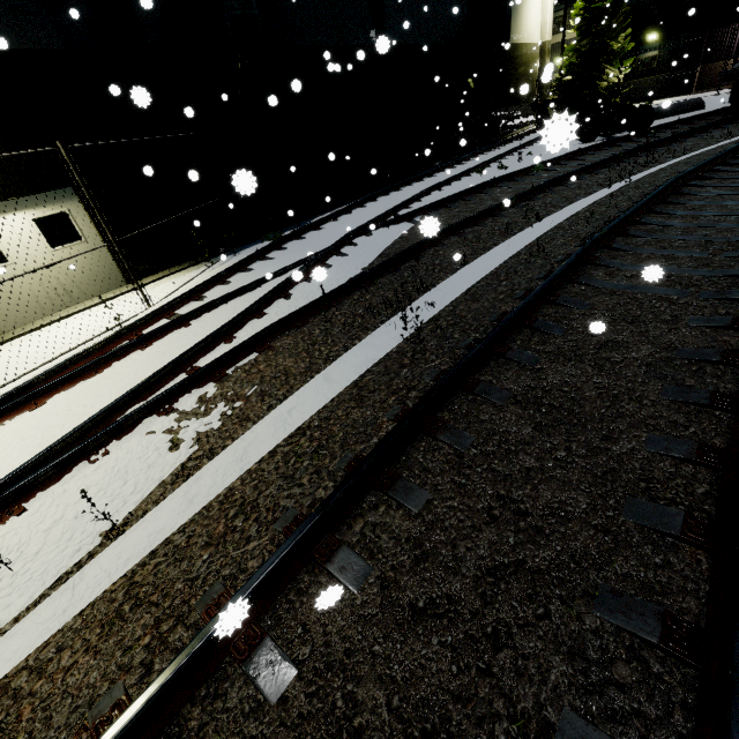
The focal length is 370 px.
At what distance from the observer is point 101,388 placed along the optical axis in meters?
5.04

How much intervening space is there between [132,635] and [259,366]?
118 inches

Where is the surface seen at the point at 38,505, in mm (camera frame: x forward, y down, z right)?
(3312, 1216, -2966)

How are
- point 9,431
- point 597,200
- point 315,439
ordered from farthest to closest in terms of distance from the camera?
point 597,200 > point 9,431 > point 315,439

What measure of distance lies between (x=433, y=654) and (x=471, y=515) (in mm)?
855

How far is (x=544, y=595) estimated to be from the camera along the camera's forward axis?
6.73ft

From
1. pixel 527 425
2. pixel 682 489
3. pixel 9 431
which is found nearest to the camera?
pixel 682 489

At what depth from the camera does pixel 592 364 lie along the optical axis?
3.61 m

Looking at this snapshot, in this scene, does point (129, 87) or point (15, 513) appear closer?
point (15, 513)

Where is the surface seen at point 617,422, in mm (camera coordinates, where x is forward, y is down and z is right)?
(2965, 422, 1987)

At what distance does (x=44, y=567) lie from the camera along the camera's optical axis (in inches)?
113

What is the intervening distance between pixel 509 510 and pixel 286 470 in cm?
184

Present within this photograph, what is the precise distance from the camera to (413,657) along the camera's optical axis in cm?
193

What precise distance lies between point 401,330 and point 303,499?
2.93 m

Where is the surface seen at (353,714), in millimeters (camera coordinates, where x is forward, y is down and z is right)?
(1784, 1664, -75)

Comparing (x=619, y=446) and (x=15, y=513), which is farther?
(x=15, y=513)

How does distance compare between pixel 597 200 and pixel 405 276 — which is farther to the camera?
pixel 597 200

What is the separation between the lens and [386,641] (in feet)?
6.59

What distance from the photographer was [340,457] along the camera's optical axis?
3.19 meters

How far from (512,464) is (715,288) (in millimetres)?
3745

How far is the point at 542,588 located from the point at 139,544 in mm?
2982

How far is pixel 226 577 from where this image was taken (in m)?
2.46

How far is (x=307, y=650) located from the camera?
2.04 meters
